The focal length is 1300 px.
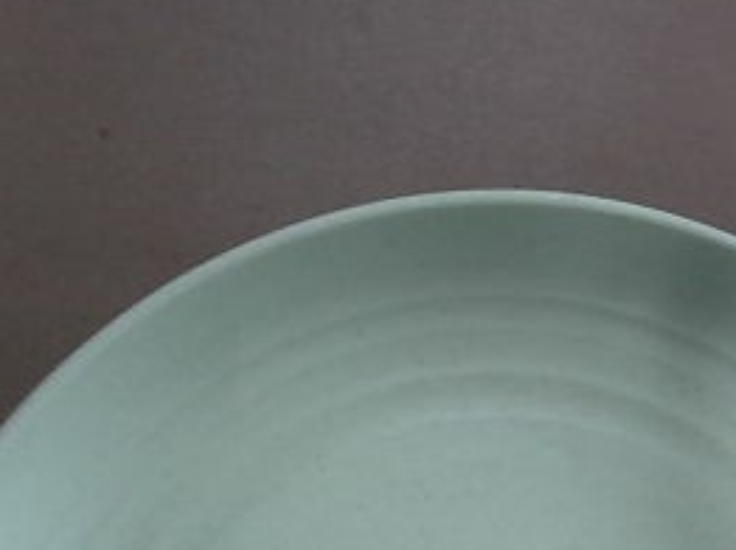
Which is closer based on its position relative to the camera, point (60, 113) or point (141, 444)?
point (141, 444)

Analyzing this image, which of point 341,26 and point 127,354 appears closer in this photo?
point 127,354

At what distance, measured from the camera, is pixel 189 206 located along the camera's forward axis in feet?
0.89

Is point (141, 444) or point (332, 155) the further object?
point (332, 155)

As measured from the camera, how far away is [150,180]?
0.27 meters

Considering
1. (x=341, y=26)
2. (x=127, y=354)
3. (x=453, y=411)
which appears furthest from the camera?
(x=341, y=26)

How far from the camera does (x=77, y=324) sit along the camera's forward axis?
0.27 meters

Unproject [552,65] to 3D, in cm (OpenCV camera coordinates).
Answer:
(4.0, -4.5, 28.1)

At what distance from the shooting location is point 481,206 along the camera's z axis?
0.805ft

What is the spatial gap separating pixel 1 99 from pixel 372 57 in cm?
7.6

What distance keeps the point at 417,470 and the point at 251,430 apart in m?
0.03

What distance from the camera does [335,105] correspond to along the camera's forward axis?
0.28 m

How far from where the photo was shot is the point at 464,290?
0.833ft

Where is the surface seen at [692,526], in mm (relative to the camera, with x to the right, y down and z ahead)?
(66, 51, 257)

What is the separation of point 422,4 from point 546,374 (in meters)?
0.09

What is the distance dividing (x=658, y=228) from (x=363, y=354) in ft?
0.20

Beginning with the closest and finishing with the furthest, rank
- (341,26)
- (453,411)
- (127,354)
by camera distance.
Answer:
(127,354)
(453,411)
(341,26)

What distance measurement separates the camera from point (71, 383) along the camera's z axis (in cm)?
23.3

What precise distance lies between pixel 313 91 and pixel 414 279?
5.1 cm

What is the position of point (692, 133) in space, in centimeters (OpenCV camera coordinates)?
(7.1, -3.1, 28.0)

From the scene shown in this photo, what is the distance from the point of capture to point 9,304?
0.874 feet

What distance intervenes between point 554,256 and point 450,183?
34mm

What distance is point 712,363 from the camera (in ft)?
0.84
